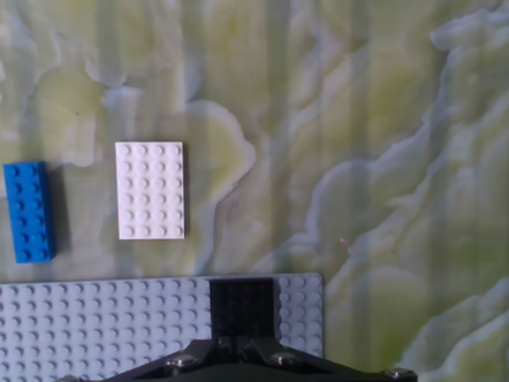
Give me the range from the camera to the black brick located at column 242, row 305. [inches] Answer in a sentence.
The depth of the black brick located at column 242, row 305 is 10.2 inches.

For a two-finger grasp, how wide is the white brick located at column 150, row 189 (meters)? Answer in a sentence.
A gripper closing on the white brick located at column 150, row 189 needs an opening of about 0.033 meters.

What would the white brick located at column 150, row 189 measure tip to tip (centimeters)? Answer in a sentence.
The physical length of the white brick located at column 150, row 189 comes to roughly 4.7 centimeters.

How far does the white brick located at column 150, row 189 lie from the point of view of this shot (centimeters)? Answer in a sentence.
The white brick located at column 150, row 189 is at a depth of 25.3 centimeters.

